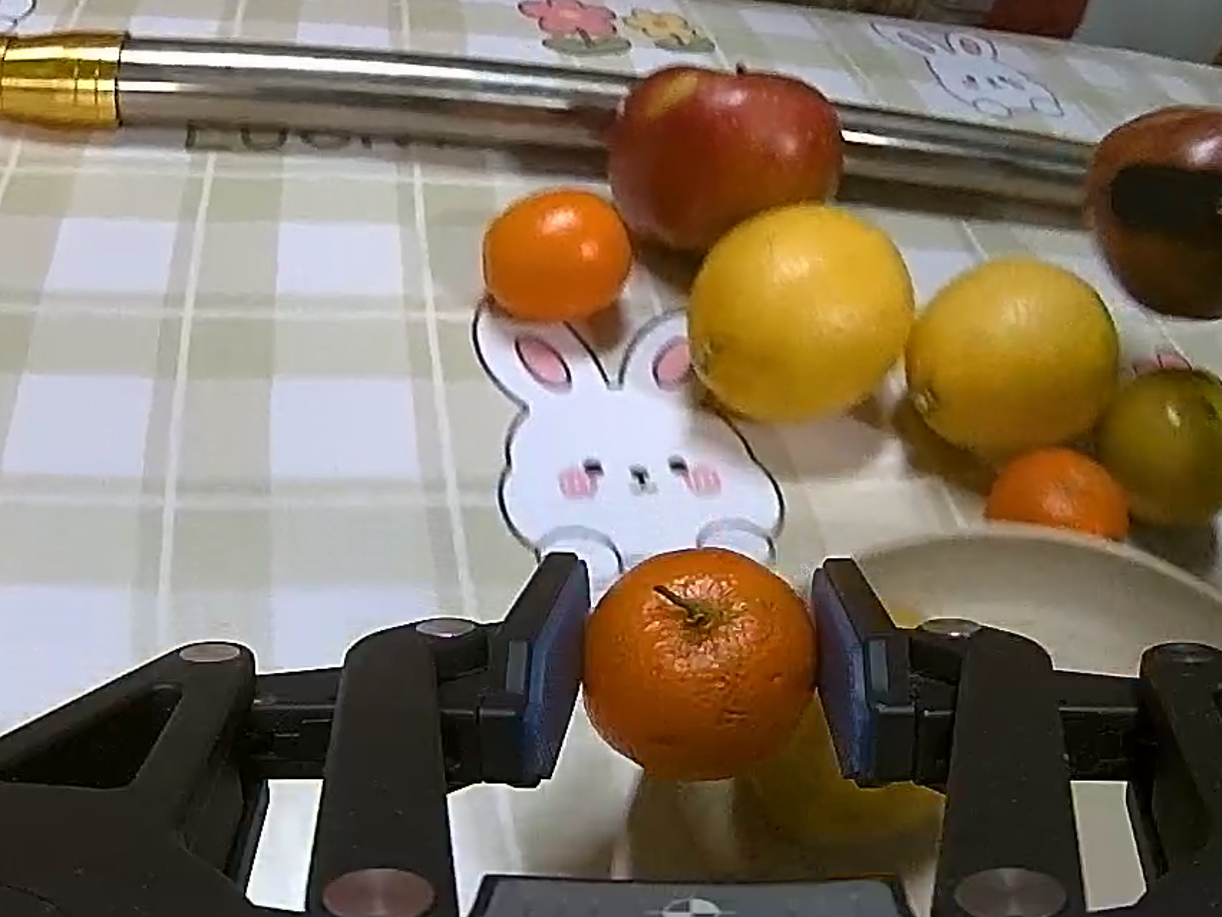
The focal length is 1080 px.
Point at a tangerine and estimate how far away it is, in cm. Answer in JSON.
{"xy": [700, 649], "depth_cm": 13.1}
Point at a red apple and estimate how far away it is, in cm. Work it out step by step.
Location: (709, 149)
Edge pixels: (610, 160), (841, 160)
Span in the image = 841 - 610 = 231 px
Actual span ~ 6.6 cm
Distance from the camera = focal length * actual span / span in the image = 1080 * 6.6 / 231 = 30.9 cm
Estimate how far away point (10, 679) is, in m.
0.174
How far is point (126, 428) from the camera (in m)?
0.228
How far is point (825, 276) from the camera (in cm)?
26.1
